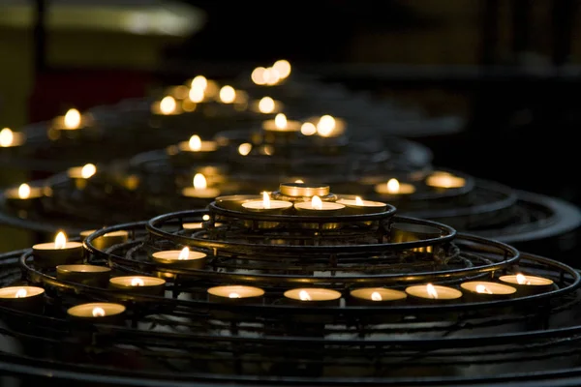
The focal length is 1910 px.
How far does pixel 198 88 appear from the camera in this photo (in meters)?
12.4

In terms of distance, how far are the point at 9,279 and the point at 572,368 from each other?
1.98 meters

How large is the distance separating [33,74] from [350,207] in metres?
12.8

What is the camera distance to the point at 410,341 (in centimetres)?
389

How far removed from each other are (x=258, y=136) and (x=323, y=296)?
447 centimetres

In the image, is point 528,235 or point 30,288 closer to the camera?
point 30,288

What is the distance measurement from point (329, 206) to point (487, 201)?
374cm

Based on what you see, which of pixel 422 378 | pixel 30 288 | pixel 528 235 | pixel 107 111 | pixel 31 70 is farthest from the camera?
pixel 31 70

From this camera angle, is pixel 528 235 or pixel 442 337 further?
pixel 528 235

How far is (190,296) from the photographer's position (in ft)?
16.1

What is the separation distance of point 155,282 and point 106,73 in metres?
12.2

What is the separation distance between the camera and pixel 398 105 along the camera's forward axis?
21.0 metres

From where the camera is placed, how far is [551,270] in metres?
5.53

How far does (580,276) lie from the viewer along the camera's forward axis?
4849 mm

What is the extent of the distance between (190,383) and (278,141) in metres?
5.07

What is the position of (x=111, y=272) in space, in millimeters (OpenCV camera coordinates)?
(-450, 199, 4808)

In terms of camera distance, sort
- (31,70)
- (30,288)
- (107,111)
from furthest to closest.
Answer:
(31,70) → (107,111) → (30,288)

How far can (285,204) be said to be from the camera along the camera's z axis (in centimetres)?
511

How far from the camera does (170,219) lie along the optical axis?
535 cm

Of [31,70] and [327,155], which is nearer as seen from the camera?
[327,155]

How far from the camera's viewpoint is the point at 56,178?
30.1 feet

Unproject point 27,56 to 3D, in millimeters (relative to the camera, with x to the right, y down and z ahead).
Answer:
(-2582, -1346, 18731)

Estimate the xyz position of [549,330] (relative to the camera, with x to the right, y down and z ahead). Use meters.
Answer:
(0.56, 0.29, 4.11)
